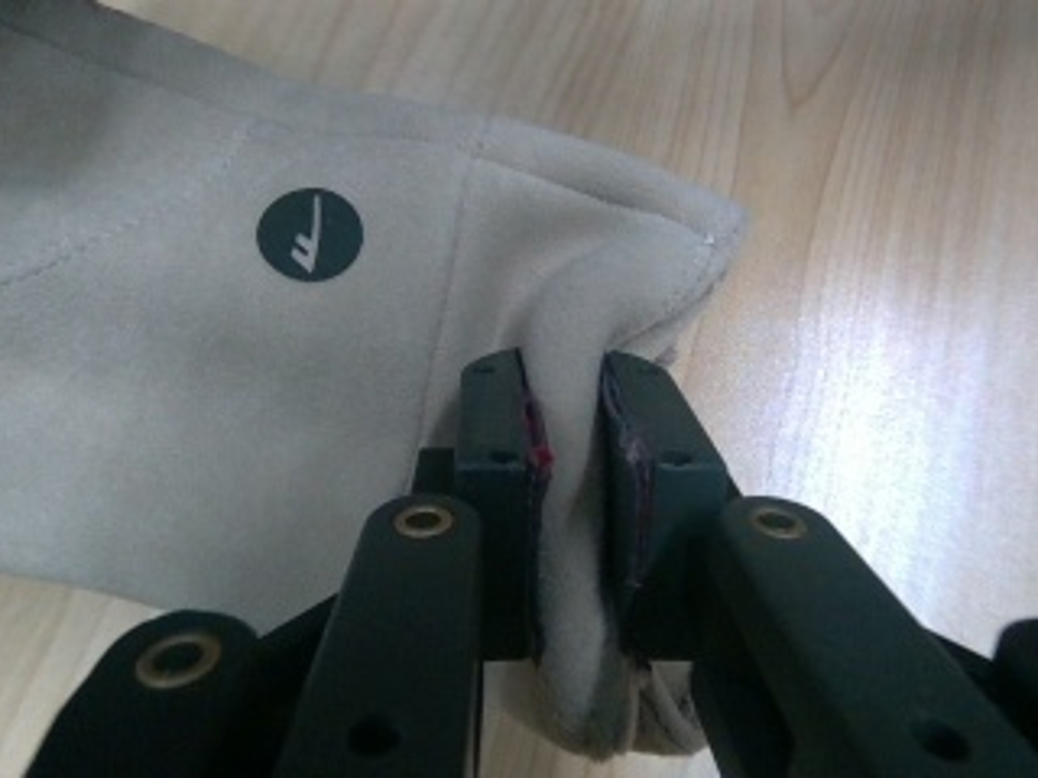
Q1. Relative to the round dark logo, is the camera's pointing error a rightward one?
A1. Yes

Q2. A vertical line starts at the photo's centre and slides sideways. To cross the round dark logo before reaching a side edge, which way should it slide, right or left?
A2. Left

